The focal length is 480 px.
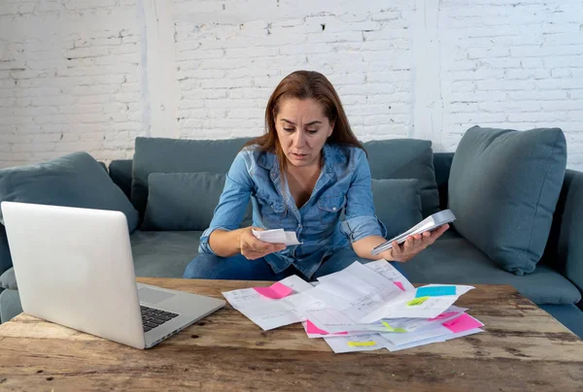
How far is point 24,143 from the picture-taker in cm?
329

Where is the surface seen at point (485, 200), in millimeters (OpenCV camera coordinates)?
(783, 18, 1938)

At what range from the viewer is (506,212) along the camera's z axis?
72.6 inches

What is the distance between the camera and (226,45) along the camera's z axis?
2.96 meters

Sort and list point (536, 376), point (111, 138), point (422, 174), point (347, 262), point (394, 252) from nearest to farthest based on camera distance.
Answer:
1. point (536, 376)
2. point (394, 252)
3. point (347, 262)
4. point (422, 174)
5. point (111, 138)

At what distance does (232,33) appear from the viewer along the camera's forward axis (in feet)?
9.67

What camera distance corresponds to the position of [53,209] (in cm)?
95

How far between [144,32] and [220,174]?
1.16 metres

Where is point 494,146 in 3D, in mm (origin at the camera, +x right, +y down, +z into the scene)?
(860, -212, 2037)

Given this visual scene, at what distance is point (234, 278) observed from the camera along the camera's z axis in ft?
5.47

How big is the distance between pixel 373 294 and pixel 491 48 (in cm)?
213

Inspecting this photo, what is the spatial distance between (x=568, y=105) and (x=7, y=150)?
3.59m

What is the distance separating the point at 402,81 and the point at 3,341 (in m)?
2.42

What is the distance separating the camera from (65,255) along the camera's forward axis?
0.96 m

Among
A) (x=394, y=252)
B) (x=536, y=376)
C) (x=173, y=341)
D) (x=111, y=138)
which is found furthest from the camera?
(x=111, y=138)

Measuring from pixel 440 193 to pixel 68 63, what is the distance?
8.18 feet

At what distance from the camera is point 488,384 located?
0.80m

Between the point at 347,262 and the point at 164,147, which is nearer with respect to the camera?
the point at 347,262

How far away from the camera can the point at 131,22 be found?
304cm

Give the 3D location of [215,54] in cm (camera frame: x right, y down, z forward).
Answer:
(-47, -88, 298)

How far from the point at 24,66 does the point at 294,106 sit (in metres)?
2.47

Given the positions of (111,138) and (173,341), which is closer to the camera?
(173,341)

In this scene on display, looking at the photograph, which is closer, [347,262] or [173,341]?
[173,341]
